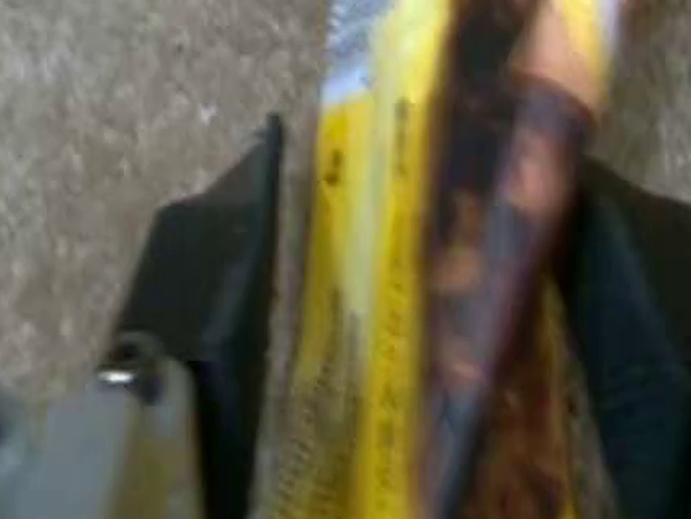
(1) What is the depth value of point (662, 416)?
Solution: Close to 3.5 inches.
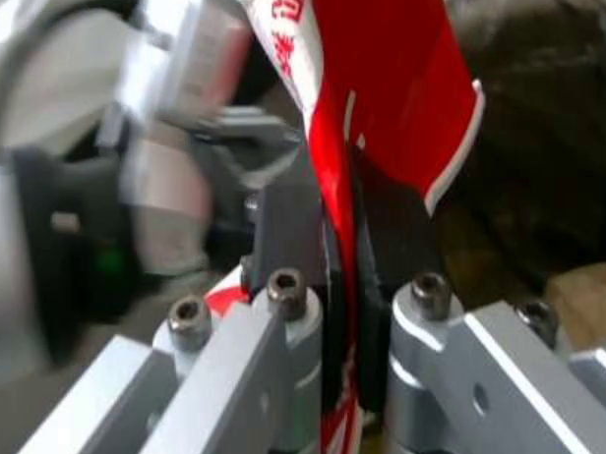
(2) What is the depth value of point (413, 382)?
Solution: Close to 3.7 inches.
